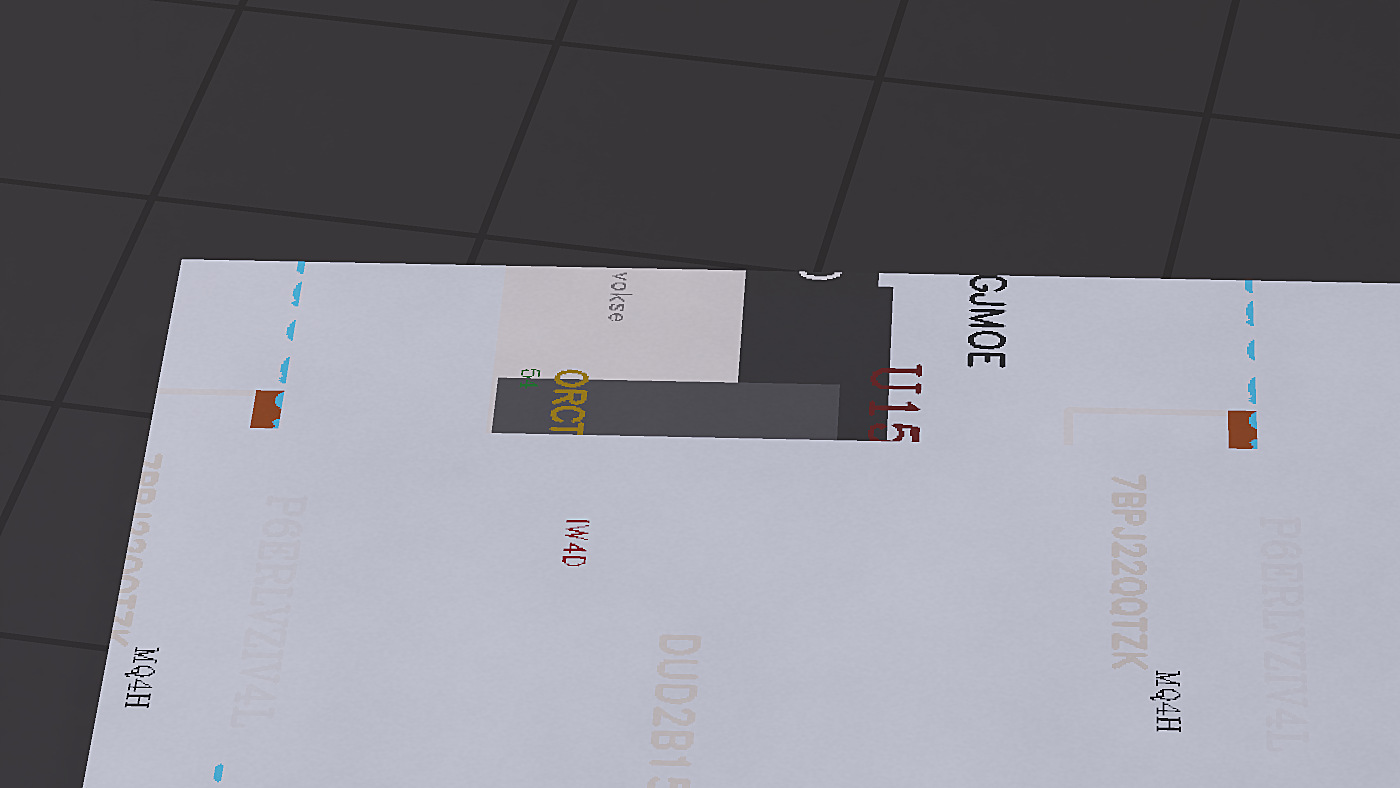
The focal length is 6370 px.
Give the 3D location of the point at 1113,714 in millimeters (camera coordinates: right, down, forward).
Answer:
(56, 44, 866)

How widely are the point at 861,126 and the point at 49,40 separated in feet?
0.432

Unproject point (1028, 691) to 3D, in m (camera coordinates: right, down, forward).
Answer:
(0.045, 0.041, 0.870)

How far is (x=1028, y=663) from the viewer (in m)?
0.874

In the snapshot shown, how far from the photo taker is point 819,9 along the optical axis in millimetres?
1021

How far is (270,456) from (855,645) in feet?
0.306

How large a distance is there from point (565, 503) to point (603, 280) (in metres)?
0.052

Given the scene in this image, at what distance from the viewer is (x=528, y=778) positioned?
33.75 inches

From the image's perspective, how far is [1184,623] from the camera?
2.889ft

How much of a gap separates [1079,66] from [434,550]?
166 millimetres

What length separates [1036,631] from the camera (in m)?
0.880

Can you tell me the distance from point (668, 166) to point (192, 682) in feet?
0.497

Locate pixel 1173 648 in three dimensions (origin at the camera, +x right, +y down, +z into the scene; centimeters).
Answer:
(6.5, 3.5, 87.7)

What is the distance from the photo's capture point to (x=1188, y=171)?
0.986m

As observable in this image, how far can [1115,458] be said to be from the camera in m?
0.909

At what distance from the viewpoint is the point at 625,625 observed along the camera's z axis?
0.882 meters

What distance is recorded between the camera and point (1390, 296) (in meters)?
0.938

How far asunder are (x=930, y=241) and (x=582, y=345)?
0.068m
